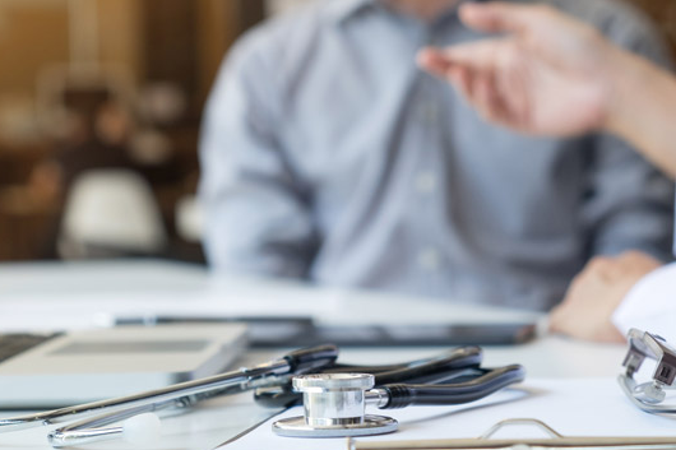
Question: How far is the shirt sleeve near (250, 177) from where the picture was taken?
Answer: 1.85 meters

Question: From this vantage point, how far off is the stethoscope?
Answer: 0.77 meters

